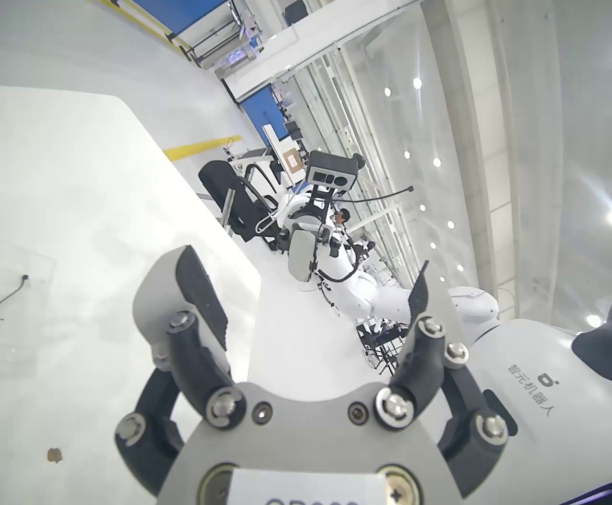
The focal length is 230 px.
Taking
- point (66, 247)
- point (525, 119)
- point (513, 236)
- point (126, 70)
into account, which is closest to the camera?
point (66, 247)

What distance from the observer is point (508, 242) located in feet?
14.61

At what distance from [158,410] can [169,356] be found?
20 millimetres

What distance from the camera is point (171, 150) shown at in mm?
1955

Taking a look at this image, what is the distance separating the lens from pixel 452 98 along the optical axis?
3.81 meters

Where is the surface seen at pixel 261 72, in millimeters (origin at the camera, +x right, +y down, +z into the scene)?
(-942, -3403, 4187)

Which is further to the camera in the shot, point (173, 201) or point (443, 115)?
point (443, 115)

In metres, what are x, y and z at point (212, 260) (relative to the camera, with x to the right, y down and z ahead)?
(-0.239, 0.018, 0.547)

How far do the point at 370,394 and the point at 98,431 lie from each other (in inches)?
12.24

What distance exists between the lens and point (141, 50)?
2183mm

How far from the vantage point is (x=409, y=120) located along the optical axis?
4.69 meters

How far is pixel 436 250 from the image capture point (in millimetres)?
6194

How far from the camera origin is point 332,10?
11.492 ft

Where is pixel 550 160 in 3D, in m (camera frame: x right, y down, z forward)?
(3.399, -1.316, 2.969)

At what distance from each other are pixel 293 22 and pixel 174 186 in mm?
5043

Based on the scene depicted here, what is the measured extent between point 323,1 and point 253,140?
8.934ft

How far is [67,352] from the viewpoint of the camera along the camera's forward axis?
0.22 meters

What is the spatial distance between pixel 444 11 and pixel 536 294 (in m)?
5.34

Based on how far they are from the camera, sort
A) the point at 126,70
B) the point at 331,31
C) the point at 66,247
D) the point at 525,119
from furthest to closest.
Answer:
the point at 331,31 > the point at 525,119 > the point at 126,70 > the point at 66,247

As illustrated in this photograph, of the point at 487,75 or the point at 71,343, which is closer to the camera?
the point at 71,343

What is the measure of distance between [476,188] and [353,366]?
13.279 feet

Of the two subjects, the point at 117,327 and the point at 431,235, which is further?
the point at 431,235

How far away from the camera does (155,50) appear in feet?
8.19
